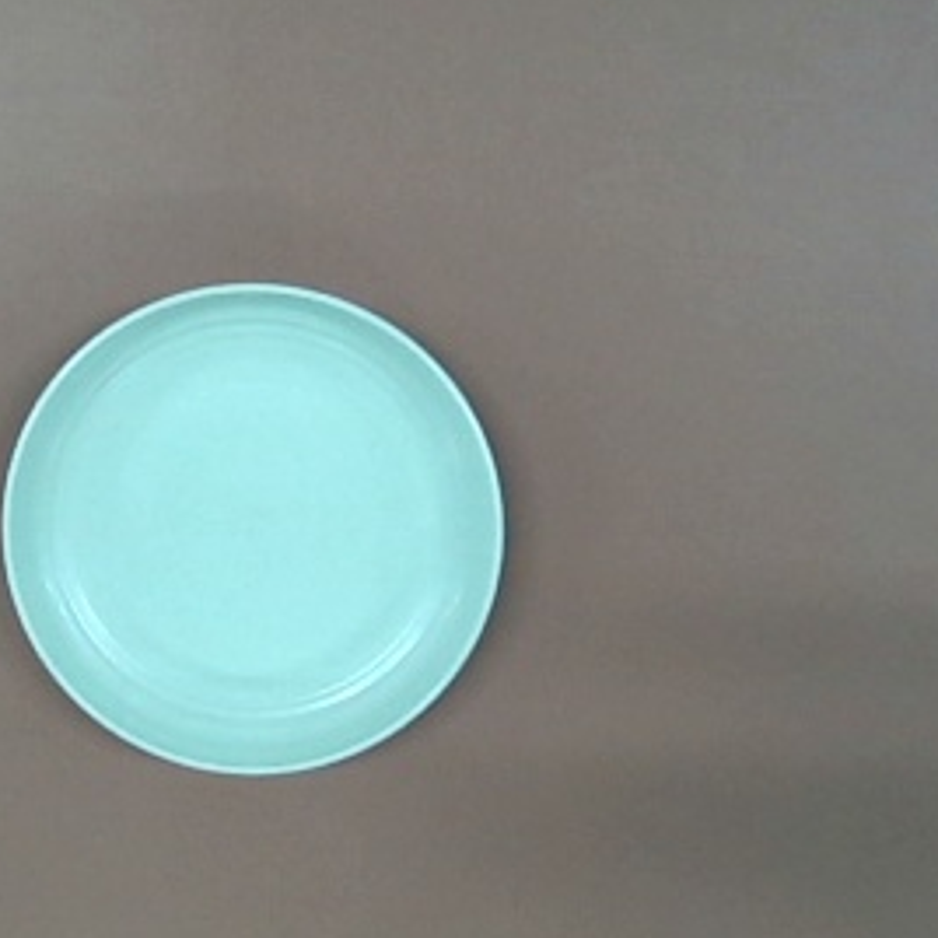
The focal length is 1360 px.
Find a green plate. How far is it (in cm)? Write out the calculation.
Pixel: (253, 526)
Edge pixels: (1, 530), (505, 530)
Size in pixels = 505 - 1 = 504 px
Real size: about 20.1 cm
Distance = focal length * real size / size in pixels = 1360 * 20.1 / 504 = 54.2 cm
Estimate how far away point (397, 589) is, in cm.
56.0
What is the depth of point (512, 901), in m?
0.587
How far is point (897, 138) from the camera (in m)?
0.526
